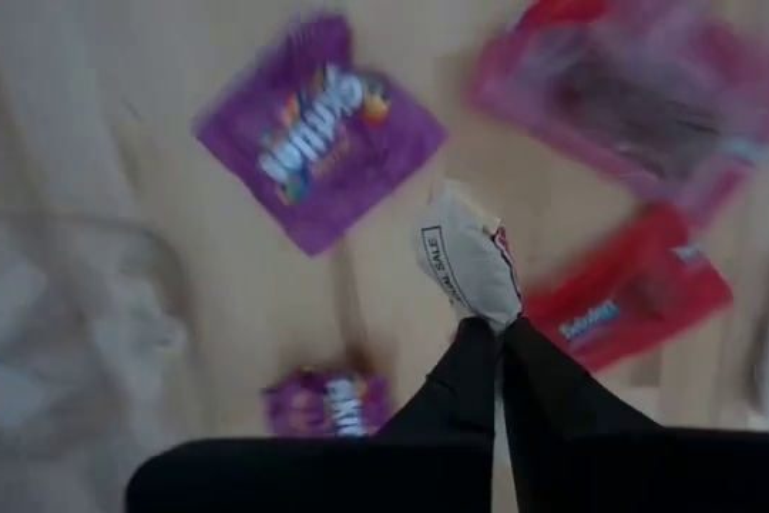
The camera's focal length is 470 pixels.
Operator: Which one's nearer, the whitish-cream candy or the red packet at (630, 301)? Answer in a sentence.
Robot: Out of the whitish-cream candy and the red packet at (630, 301), closest to the camera is the whitish-cream candy.
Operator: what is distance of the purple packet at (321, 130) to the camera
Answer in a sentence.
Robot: The camera is separated from the purple packet at (321, 130) by 7.2 in.
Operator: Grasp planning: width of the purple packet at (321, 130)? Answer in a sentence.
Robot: From the image, the width of the purple packet at (321, 130) is estimated at 2.9 in.
